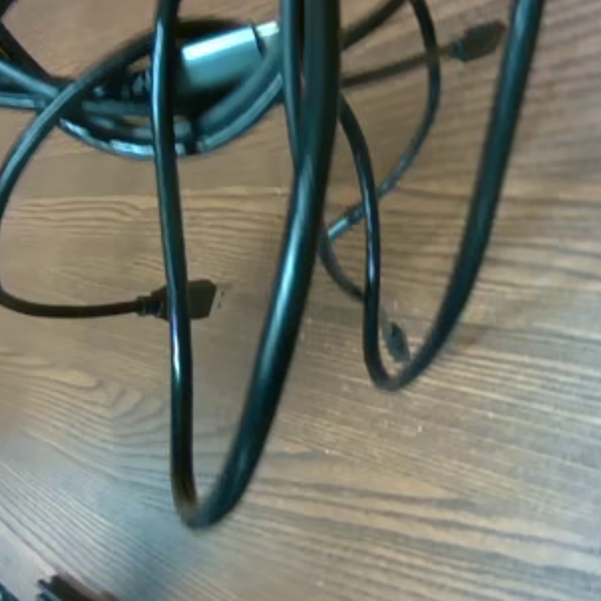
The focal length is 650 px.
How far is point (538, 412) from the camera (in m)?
0.308
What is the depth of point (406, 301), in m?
0.357
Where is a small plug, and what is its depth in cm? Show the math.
Position in the image: (478, 42)
Endpoints: (448, 51), (505, 32)
Apparent span = √((505 - 448)² + (51 - 32)²) = 60 px
Physical span ≈ 2.9 cm
Distance = focal length × physical span / apparent span = 650 × 2.9 / 60 = 31.4 cm
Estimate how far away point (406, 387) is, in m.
0.358
